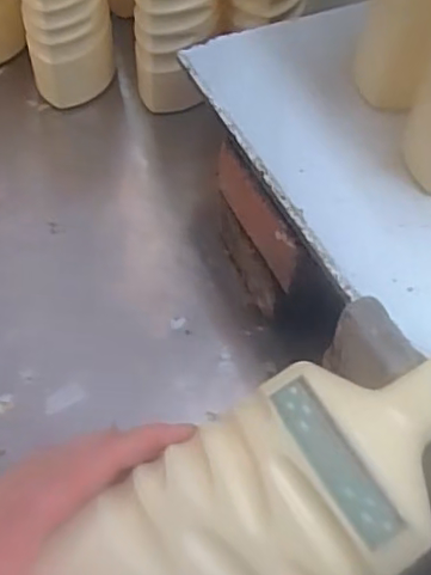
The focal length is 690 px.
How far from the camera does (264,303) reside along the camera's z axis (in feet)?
1.68

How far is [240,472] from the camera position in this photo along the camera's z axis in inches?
12.10

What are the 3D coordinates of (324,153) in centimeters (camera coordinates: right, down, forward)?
(7.3, -9.1, 46.3)

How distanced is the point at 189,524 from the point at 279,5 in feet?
1.42

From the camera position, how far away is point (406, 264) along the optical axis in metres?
0.41

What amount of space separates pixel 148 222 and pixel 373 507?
1.118 ft

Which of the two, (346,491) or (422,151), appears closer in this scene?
(346,491)

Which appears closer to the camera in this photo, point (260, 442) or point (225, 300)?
point (260, 442)

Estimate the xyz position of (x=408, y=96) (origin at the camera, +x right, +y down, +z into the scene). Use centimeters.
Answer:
(13.1, -13.0, 46.4)

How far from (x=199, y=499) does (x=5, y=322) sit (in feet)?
0.85

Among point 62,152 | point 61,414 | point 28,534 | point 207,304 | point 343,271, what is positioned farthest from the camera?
point 62,152

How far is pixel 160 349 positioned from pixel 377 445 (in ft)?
0.76

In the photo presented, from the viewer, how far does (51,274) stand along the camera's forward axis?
53.6 cm

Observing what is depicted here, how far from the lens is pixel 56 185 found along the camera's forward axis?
59.2cm

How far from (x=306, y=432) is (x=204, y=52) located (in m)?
0.32

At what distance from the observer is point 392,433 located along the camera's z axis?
0.31 meters

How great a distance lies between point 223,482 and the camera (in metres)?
0.31

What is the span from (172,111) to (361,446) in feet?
1.38

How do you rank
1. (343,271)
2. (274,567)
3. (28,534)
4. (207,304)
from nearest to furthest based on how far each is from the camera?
(274,567)
(28,534)
(343,271)
(207,304)

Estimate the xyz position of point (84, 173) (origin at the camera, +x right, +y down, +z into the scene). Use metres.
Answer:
(-0.116, -0.101, 0.605)

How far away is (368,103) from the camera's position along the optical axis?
0.48 m

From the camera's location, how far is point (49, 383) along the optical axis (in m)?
0.48

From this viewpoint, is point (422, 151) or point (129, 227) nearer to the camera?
point (422, 151)
